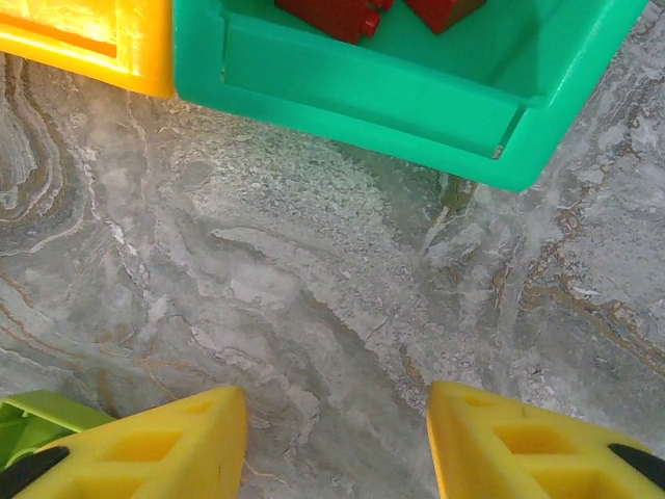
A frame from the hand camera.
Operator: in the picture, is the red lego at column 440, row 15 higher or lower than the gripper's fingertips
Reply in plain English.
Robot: The red lego at column 440, row 15 is higher in the picture.
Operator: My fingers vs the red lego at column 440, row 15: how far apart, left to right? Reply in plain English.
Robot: Estimate: 1.7 inches to the right.
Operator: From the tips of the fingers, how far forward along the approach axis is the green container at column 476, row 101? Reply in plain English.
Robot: Approximately 2.3 inches.
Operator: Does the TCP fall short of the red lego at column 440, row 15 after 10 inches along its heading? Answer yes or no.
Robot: No.
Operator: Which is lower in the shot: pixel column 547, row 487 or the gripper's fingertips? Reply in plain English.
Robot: In the shot, pixel column 547, row 487 appears lower than the gripper's fingertips.
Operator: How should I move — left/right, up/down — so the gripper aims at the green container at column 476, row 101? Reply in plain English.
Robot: That's 1.6 inches to the right and 2.4 inches up.
